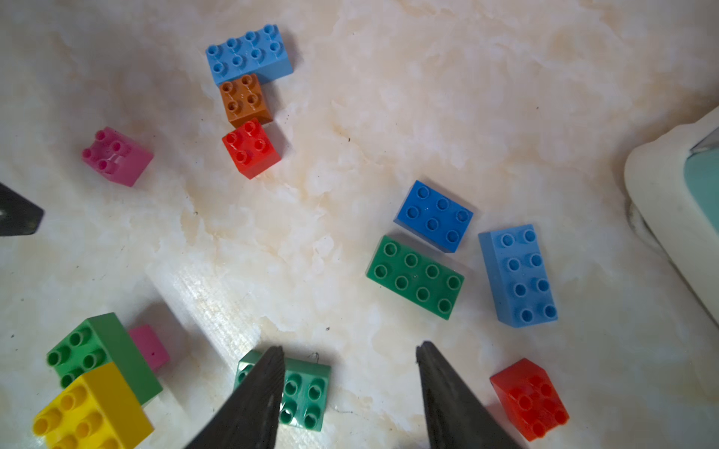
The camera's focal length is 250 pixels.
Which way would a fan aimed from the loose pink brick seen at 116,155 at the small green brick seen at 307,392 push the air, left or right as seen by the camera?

right

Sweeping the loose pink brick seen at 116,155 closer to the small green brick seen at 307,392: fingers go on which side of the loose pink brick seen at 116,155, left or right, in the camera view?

left

